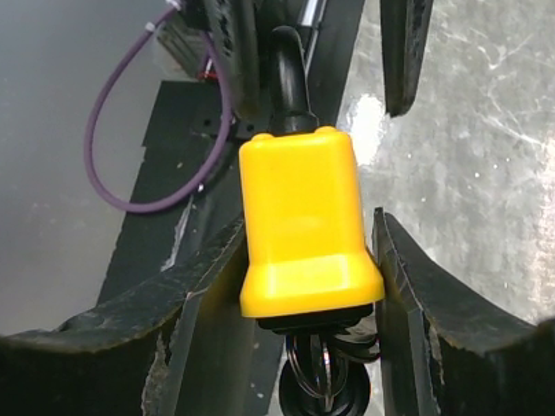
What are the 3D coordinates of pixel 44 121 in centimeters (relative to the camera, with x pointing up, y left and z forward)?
(8.2, 21.8, 52.7)

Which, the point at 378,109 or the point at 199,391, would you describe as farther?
the point at 378,109

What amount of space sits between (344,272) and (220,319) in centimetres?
2.4

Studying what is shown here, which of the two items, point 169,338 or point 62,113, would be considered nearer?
point 169,338

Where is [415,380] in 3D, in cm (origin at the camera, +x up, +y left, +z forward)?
(-2.1, -1.7, 6.6)

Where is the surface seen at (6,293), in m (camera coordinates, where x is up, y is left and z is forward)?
(-0.070, 0.226, 0.484)

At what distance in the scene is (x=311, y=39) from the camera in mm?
476

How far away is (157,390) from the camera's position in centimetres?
7.0

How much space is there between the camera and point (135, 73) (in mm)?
511

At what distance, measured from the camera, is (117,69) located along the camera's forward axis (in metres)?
0.514

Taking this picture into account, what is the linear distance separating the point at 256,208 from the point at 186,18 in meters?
0.337

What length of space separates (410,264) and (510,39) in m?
0.386

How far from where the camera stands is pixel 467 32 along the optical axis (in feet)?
1.409

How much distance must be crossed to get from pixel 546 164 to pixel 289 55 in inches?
13.04

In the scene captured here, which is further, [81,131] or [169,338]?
[81,131]

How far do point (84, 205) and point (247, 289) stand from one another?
1.361 feet

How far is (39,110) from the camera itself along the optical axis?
1.747 feet

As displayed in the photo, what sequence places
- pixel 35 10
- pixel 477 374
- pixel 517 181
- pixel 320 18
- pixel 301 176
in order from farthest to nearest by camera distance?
pixel 35 10 → pixel 320 18 → pixel 517 181 → pixel 301 176 → pixel 477 374

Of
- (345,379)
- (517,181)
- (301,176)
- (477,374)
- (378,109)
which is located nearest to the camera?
(477,374)

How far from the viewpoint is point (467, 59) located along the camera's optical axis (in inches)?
16.65

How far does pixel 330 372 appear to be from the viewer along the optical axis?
12.0 cm

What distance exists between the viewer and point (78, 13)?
55.5 centimetres

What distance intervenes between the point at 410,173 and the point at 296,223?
32.6 centimetres
